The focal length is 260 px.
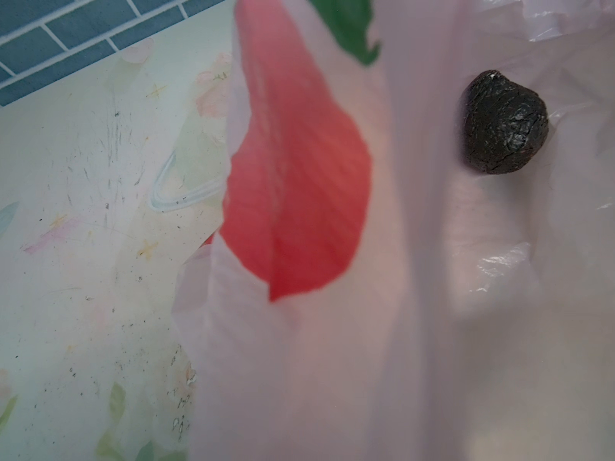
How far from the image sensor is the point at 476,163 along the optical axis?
0.23m

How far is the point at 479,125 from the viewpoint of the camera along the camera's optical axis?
216 millimetres

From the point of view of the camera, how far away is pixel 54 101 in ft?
1.25

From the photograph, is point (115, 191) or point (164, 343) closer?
point (164, 343)

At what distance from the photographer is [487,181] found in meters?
0.23

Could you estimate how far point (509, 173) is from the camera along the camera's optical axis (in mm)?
228

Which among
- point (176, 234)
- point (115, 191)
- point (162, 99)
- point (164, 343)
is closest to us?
point (164, 343)

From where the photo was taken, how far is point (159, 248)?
26.5cm

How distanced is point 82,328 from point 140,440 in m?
0.12

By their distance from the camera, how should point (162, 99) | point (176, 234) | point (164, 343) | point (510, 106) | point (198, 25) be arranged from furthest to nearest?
point (198, 25) > point (162, 99) > point (176, 234) > point (164, 343) > point (510, 106)

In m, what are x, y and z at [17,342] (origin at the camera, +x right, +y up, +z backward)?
(-0.289, -0.104, -0.253)

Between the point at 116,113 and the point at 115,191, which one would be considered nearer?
the point at 115,191

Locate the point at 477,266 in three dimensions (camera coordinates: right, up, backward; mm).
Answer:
(138, -28, -207)

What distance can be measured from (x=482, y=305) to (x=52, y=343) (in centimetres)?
39.0

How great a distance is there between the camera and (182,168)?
0.30 m

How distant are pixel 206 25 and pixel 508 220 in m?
0.44

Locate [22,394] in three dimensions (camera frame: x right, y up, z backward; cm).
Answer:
(-26.6, -14.2, -23.3)

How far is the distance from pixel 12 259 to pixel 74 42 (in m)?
0.31

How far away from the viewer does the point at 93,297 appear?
257 mm

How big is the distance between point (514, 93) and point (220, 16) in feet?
1.27

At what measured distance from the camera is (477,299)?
7.81 inches

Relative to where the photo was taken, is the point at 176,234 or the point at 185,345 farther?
the point at 176,234

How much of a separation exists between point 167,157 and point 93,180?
9.5 cm
